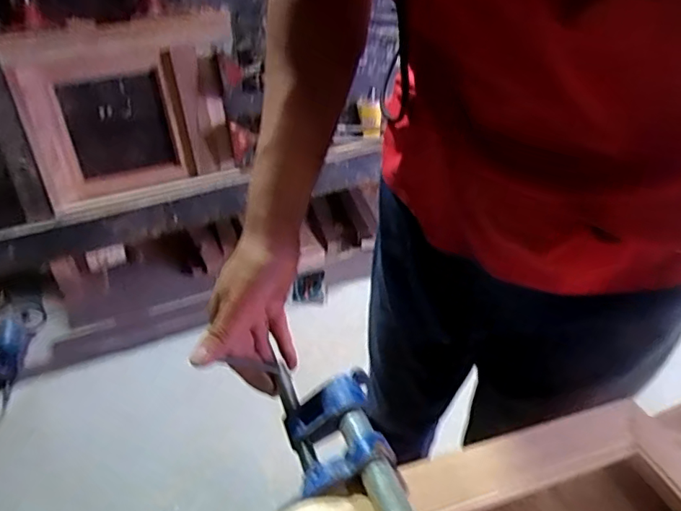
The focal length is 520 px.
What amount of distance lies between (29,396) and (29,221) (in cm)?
47.9

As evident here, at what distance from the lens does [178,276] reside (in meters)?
1.822

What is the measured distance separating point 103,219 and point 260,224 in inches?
43.75

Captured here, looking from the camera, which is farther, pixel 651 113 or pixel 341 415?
pixel 341 415

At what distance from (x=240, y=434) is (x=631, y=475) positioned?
3.216 ft

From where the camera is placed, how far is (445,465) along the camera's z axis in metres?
0.437

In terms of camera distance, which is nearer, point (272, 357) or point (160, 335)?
point (272, 357)

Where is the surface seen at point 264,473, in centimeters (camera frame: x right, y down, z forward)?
(-19.4, 55.6, 129.1)

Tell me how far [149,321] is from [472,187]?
1.442m

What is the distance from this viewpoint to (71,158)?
4.677 ft

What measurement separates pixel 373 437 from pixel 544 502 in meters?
0.192

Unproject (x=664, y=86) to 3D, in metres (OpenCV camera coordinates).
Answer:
(0.174, -0.090, 0.286)

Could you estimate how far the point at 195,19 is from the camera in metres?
1.427

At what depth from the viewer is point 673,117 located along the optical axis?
30.5 centimetres

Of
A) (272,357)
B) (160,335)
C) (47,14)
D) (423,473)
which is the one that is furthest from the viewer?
(160,335)

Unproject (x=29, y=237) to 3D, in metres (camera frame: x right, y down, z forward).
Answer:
(-0.832, -0.048, 1.375)

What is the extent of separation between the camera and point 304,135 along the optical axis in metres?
0.467

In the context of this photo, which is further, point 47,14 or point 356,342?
point 356,342

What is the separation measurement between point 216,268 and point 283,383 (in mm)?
1435

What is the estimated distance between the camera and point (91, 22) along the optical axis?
51.42 inches

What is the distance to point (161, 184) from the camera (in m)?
1.522

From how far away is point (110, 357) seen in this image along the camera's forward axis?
1.555 meters

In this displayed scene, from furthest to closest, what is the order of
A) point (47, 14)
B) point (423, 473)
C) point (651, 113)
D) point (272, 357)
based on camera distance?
point (47, 14), point (272, 357), point (423, 473), point (651, 113)
